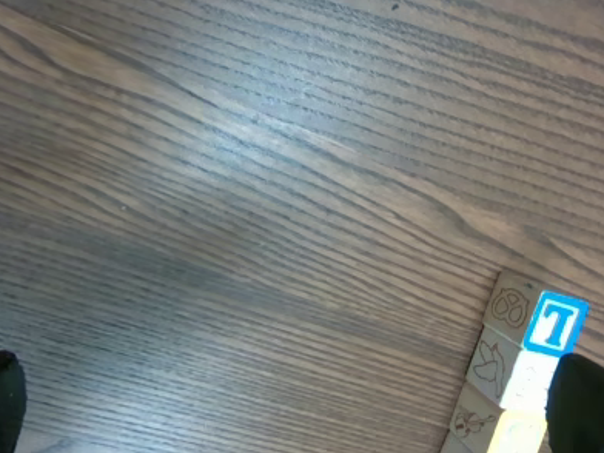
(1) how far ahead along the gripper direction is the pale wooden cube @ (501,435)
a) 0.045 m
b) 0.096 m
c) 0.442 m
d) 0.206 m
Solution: b)
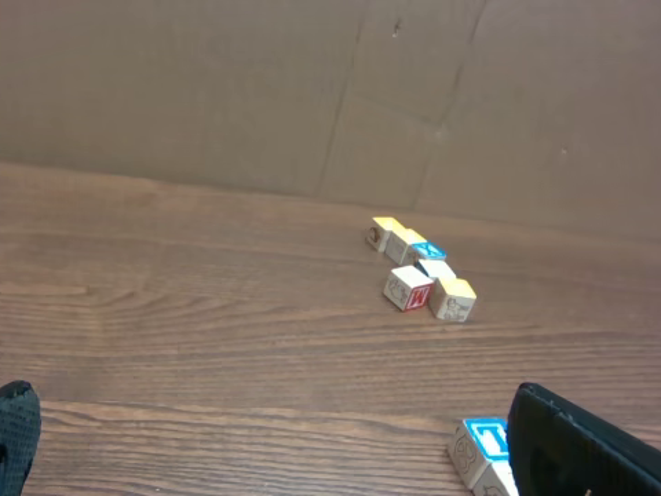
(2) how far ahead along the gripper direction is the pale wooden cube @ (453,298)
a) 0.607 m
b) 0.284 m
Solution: b)
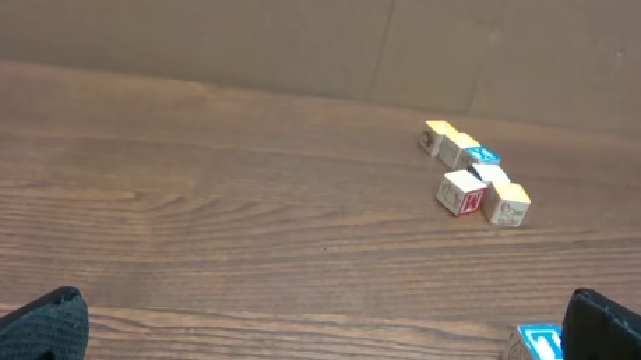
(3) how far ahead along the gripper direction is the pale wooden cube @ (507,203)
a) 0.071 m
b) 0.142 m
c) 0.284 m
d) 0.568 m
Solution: c)
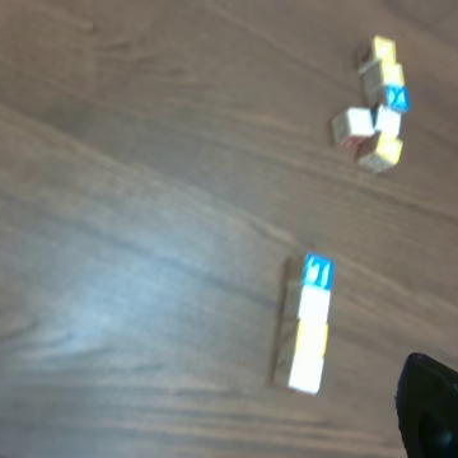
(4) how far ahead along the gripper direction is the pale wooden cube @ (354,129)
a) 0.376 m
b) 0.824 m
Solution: a)
